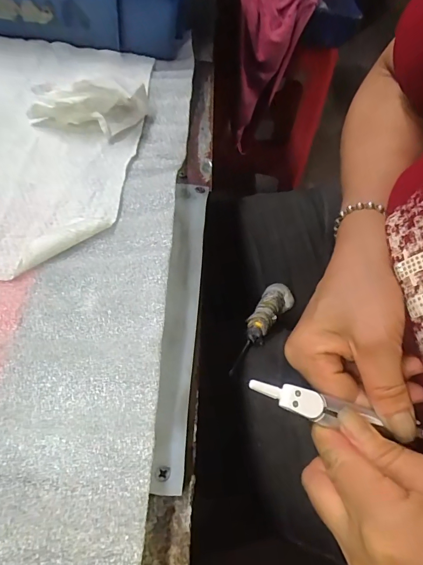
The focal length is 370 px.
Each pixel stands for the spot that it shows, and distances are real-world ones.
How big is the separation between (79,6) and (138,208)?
26.1 centimetres

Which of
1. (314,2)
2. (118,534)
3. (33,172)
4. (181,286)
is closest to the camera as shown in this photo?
(118,534)

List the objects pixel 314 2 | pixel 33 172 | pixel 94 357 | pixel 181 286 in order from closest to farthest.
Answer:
pixel 94 357 → pixel 181 286 → pixel 33 172 → pixel 314 2

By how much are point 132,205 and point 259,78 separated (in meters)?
0.77

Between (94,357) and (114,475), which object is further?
(94,357)

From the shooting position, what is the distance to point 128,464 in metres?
0.16

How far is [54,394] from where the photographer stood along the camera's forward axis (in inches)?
6.87

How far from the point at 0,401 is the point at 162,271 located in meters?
0.10

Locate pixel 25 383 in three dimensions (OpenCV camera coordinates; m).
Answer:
(-0.090, 0.048, 0.177)

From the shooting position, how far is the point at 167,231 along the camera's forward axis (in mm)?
217

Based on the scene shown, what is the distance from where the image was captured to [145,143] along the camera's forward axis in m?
0.30

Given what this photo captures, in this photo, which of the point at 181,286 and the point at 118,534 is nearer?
the point at 118,534

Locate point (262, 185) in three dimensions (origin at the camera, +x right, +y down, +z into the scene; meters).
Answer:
(0.164, -0.309, 1.176)

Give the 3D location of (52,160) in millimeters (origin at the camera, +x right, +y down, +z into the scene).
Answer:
(-119, -91, 275)

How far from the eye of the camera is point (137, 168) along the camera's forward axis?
0.895 feet

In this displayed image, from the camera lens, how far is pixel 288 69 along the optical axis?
0.86 metres

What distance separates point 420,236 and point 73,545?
8.88 inches

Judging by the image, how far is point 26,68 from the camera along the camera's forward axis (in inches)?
13.84

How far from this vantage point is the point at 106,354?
182 millimetres

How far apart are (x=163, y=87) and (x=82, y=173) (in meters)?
0.14

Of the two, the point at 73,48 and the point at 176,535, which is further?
the point at 73,48

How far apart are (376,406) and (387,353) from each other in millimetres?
31

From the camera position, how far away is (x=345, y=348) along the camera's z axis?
0.702 feet
